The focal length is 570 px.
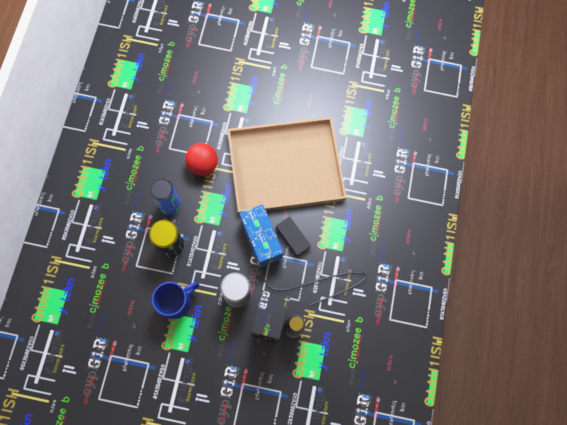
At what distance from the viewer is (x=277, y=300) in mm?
1222

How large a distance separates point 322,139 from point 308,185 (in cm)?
13.3

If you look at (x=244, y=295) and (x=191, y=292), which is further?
(x=191, y=292)

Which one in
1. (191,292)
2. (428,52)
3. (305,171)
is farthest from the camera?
(428,52)

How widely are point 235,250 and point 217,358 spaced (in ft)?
0.866

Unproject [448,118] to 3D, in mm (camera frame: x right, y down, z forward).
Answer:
(449, -256, 1542)

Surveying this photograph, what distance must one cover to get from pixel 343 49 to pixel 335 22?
88 millimetres

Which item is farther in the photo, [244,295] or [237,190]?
[237,190]

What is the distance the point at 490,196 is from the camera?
2364mm

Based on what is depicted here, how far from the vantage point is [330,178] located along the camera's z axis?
147.8cm

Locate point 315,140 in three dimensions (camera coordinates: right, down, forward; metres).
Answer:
(0.084, -0.191, 1.505)

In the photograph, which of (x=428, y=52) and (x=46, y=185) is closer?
(x=46, y=185)

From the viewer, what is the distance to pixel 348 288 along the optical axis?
139.9 cm

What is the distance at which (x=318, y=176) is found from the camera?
1.479 metres

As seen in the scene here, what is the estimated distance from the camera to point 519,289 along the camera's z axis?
2.262 m

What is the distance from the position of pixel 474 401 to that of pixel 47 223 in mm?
1648

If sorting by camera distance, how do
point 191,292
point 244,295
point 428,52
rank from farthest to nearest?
point 428,52
point 191,292
point 244,295

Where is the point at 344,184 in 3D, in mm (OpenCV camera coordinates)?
(155, -72, 1451)

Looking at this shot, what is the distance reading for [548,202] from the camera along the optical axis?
2367 millimetres

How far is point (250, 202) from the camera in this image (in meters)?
1.452

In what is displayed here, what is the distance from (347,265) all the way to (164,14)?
870mm

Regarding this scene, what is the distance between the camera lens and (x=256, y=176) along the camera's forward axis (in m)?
1.471

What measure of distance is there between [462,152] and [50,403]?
3.932ft
